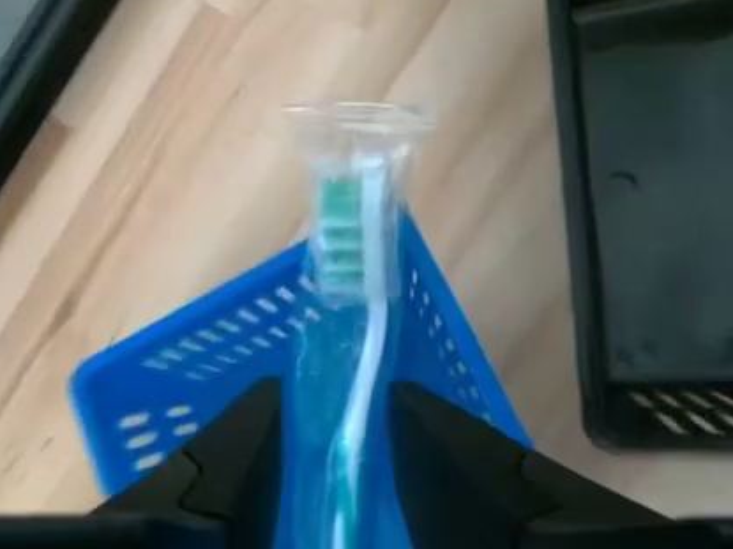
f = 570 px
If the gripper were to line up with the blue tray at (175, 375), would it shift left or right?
left
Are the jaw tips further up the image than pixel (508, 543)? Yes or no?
Yes
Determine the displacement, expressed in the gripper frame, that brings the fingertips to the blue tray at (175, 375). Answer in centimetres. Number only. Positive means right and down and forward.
-5.0, +3.7, +8.8
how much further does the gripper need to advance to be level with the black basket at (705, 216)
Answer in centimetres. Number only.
7.9
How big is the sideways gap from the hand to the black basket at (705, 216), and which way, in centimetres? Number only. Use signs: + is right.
+12.0
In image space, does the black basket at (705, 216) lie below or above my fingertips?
Above
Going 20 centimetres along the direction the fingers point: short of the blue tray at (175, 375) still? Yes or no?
No
